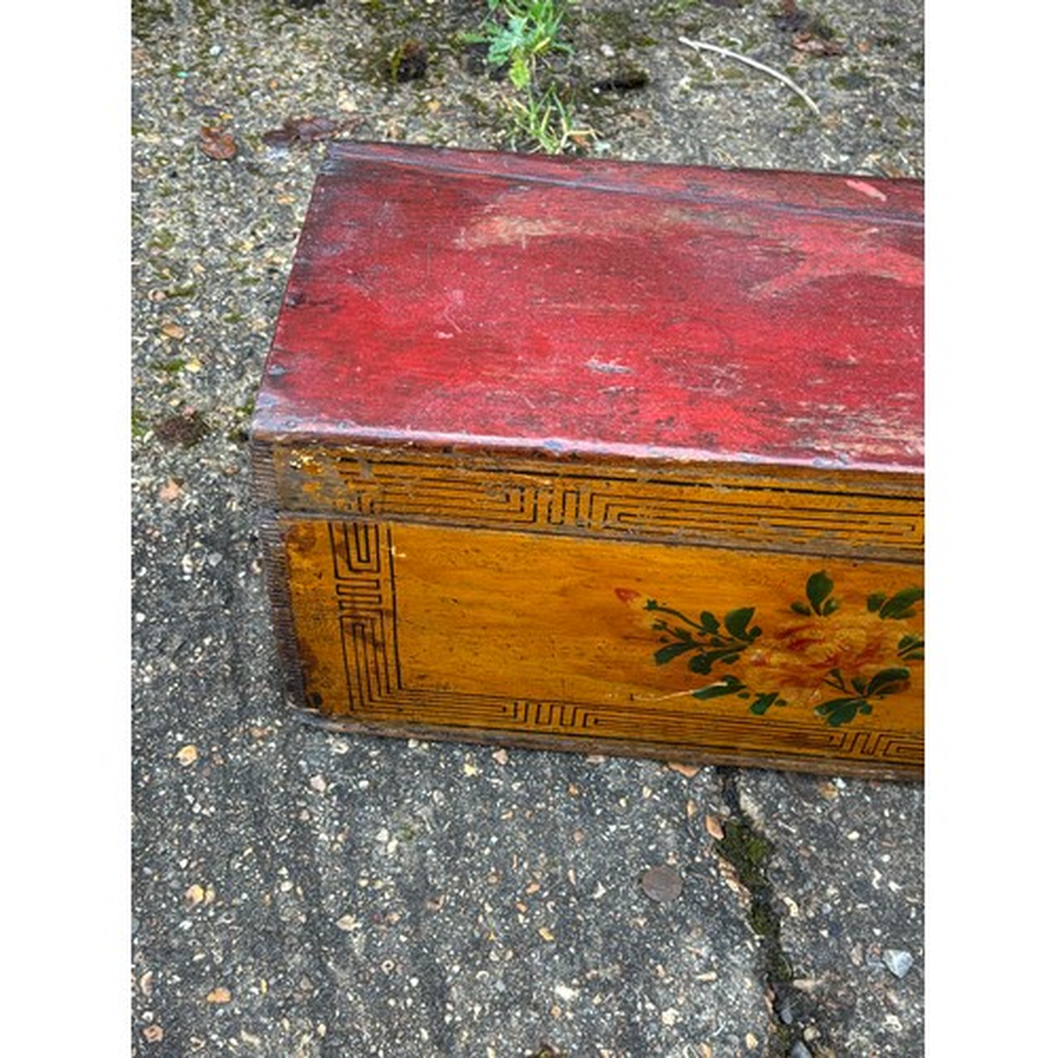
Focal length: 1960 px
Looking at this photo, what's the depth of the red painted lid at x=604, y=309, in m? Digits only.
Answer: 1.209
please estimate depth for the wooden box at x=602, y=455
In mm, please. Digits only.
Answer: 1123
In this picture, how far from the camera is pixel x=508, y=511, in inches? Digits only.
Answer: 45.6
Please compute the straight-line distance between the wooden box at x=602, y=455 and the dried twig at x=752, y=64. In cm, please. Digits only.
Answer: 83.6
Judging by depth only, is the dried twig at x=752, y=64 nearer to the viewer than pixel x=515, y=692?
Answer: no
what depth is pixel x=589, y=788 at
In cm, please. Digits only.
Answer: 130.9
